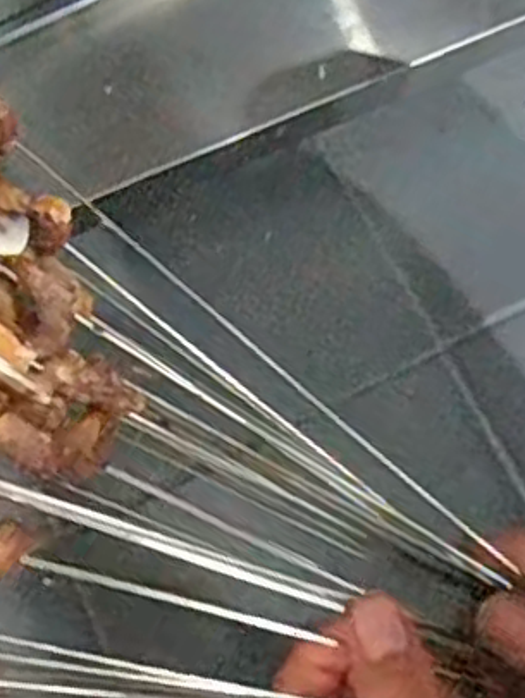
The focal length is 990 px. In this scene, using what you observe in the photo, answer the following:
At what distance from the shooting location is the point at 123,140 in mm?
640

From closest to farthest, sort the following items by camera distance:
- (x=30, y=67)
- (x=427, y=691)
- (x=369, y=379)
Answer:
(x=427, y=691)
(x=30, y=67)
(x=369, y=379)

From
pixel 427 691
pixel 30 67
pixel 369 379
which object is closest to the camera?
pixel 427 691

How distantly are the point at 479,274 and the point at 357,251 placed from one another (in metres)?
0.099

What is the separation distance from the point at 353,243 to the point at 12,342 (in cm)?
49.7

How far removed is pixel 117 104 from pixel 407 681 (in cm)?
45.8

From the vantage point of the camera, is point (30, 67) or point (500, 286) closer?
point (30, 67)

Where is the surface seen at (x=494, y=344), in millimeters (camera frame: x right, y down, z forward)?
(168, -5, 736)

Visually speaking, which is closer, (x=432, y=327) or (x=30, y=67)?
(x=30, y=67)

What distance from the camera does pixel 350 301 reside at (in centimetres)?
71.4

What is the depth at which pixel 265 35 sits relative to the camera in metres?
0.652

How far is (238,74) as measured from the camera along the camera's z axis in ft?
2.132

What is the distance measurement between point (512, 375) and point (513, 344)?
2.3cm

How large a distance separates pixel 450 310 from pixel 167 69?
0.893ft

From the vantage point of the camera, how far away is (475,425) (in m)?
0.706

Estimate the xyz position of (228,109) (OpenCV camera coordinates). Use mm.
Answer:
(-23, -161, 647)

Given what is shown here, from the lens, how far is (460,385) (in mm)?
717

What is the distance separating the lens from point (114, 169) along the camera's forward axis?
636 mm

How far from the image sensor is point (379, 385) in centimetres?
70.0

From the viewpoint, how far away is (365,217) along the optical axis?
0.746 metres

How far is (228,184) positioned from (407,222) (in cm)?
14.7

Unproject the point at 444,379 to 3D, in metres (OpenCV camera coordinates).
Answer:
(0.128, 0.020, 0.715)
